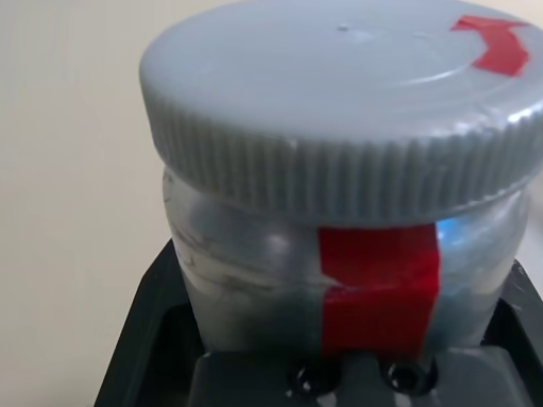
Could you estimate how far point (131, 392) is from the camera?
0.070 metres

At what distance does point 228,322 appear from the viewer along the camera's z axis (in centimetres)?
7.0

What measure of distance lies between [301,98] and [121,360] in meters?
0.056

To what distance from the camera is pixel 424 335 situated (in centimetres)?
6.5

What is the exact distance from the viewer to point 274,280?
62 millimetres

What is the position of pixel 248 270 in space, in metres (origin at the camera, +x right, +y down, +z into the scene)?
(-0.003, 0.010, 0.063)

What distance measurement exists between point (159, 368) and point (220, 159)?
45 mm

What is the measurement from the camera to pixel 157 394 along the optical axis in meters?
0.076

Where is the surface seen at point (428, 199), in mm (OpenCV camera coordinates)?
(20, -1, 52)

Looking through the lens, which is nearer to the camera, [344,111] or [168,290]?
[344,111]

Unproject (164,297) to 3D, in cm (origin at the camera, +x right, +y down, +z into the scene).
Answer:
(-2.1, 1.9, 8.5)

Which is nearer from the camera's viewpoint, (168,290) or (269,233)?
(269,233)

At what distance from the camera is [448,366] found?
60 millimetres

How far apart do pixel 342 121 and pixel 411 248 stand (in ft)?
0.074

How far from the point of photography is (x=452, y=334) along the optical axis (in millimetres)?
67

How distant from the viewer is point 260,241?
61mm

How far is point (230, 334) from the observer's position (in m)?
0.072

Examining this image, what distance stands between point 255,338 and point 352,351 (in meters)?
0.016

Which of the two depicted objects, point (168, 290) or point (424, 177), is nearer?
point (424, 177)

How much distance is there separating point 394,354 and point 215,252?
0.106 feet
